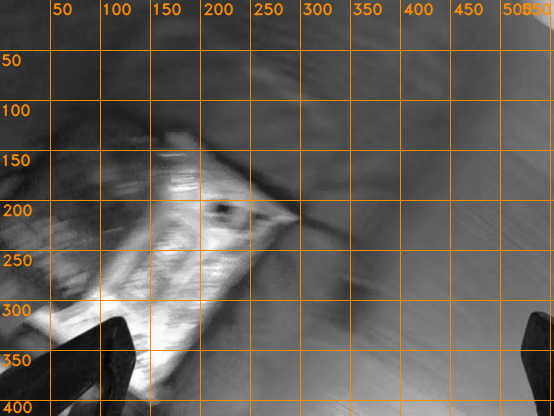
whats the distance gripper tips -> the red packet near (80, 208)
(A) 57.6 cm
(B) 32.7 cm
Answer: B
